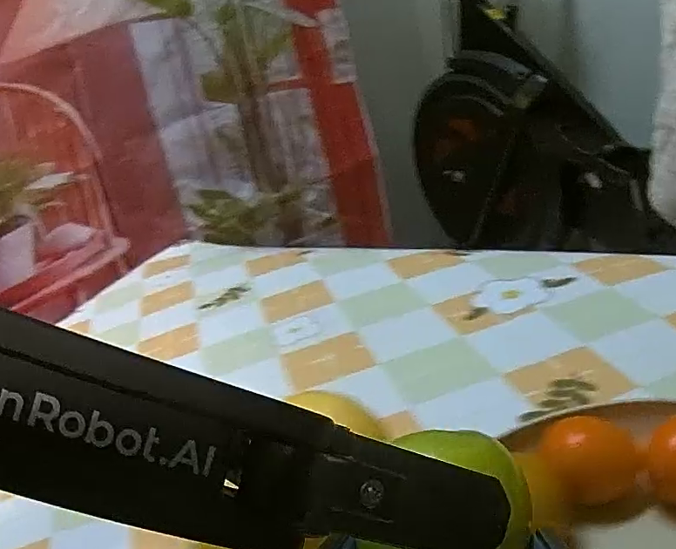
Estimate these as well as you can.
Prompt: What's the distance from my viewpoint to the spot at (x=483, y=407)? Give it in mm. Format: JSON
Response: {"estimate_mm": 329}

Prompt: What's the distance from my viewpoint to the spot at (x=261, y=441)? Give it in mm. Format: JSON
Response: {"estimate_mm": 83}

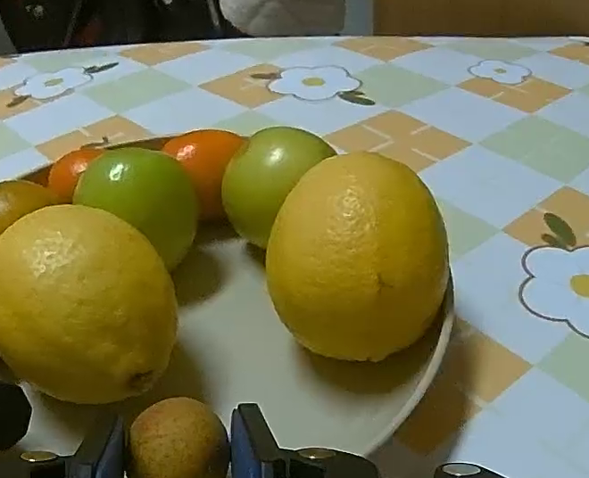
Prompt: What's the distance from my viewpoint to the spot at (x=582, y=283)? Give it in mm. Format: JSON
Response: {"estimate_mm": 243}

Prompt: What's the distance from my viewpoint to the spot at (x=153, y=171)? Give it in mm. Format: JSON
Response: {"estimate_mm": 221}

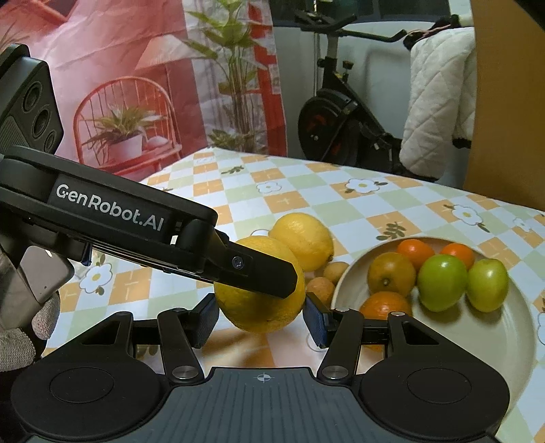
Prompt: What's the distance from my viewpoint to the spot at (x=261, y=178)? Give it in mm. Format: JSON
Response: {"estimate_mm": 449}

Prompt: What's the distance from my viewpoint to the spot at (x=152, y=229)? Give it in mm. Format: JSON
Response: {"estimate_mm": 65}

